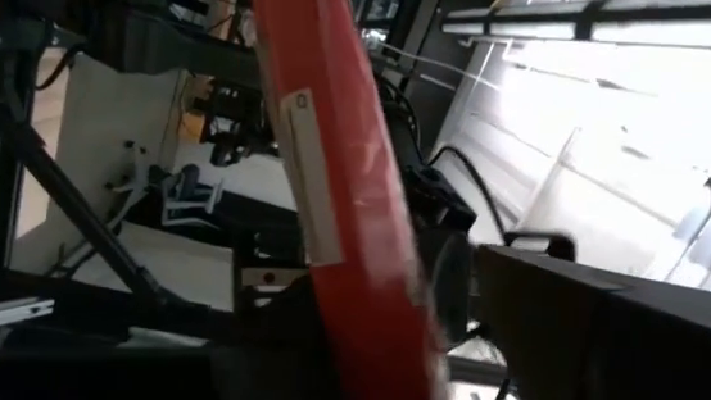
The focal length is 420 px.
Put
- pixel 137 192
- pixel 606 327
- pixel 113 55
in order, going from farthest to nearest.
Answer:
pixel 137 192
pixel 113 55
pixel 606 327

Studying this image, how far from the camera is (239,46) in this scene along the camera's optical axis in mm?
525

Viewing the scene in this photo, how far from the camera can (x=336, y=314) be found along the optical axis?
72mm

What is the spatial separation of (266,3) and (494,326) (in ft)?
0.26

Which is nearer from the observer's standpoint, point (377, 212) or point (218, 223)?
point (377, 212)

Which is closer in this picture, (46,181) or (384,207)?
(384,207)

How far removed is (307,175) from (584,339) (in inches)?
1.97

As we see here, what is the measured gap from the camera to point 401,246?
0.07 m

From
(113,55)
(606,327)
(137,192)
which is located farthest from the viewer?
(137,192)

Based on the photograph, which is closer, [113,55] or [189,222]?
[113,55]

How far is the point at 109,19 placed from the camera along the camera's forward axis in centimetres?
45.2

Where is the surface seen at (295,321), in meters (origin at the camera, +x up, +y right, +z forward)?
(-0.020, -0.010, 0.069)

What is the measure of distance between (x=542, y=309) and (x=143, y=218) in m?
4.09

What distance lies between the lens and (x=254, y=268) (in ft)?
0.82

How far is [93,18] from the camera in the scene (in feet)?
1.48

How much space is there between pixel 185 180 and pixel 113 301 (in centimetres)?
340.7

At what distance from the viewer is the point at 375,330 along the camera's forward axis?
0.236 feet

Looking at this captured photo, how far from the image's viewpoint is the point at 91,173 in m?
2.83

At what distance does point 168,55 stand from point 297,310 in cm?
51.1

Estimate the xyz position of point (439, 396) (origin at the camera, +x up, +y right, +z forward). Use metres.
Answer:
(-0.035, 0.015, 0.073)

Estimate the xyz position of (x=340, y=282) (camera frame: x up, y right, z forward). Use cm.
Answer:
(-1.4, -0.2, 7.2)

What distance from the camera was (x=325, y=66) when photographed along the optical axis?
0.07 m
